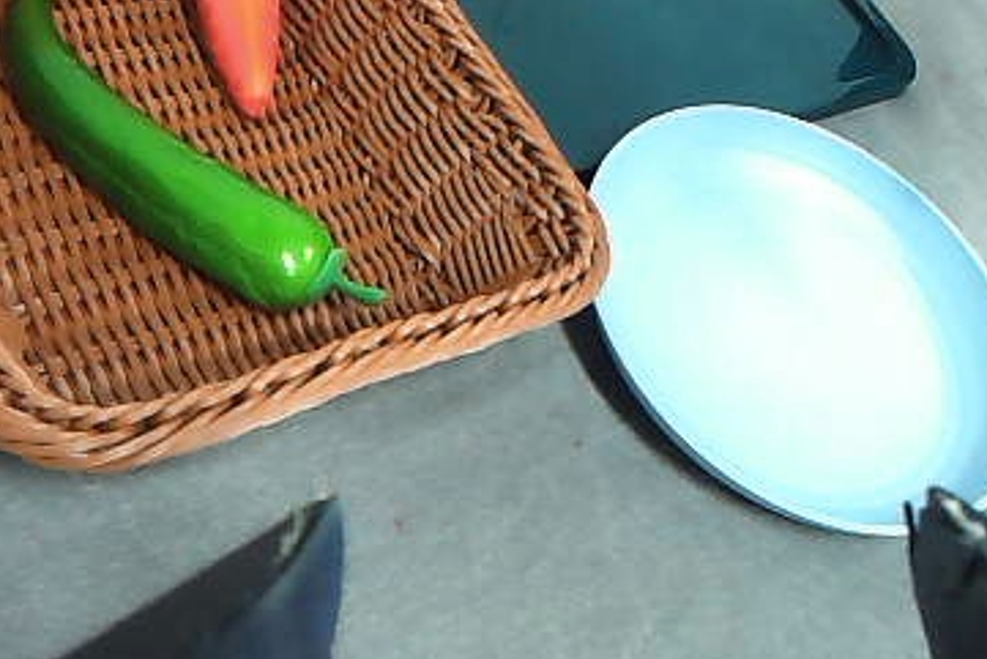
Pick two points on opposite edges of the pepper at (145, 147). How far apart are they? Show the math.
Actual size: about 13.6 cm
Opposite edges: (7, 22), (314, 302)
Apparent size = sqrt((314 - 7)^2 + (302 - 22)^2) = 416 px
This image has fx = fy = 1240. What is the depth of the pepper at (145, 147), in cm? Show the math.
Distance from the camera = focal length * actual size / apparent size = 1240 * 13.6 / 416 = 40.5 cm
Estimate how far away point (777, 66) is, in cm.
60.3
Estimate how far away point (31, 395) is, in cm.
29.0
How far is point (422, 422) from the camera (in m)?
0.407
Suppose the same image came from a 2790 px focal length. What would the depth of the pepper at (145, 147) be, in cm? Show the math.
Distance from the camera = focal length * actual size / apparent size = 2790 * 13.6 / 416 = 91.2 cm
